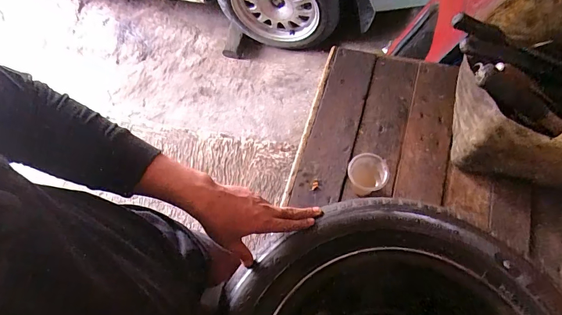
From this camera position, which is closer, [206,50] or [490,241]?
[490,241]

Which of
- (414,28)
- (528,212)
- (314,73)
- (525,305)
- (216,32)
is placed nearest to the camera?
(525,305)

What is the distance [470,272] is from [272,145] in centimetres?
106.6

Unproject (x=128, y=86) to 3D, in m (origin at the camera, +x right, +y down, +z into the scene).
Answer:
(-0.733, -0.341, 1.710)

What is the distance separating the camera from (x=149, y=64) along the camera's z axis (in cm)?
180.6

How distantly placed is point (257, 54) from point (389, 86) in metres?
1.255

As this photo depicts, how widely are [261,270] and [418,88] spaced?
1.753 feet

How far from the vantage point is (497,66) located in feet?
1.872

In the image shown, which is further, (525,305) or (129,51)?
(129,51)

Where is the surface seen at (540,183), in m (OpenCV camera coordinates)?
(0.485, 0.049, 0.663)

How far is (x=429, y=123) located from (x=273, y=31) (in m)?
1.178

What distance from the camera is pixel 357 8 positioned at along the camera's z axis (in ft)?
5.026

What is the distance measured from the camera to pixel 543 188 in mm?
670

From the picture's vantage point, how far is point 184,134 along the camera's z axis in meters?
1.526

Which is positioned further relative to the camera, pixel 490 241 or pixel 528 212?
pixel 528 212

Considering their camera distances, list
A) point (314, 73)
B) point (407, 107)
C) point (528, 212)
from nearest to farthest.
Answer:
point (528, 212) < point (407, 107) < point (314, 73)

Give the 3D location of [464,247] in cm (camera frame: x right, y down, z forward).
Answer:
(25.8, 12.7, 50.0)

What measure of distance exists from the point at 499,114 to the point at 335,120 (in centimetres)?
31.7

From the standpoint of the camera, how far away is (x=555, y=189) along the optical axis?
2.174 ft

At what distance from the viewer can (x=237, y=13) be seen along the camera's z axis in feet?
5.410

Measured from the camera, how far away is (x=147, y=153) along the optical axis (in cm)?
42.8

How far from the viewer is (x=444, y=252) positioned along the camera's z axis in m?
0.500

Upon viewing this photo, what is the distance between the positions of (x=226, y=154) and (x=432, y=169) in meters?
0.942
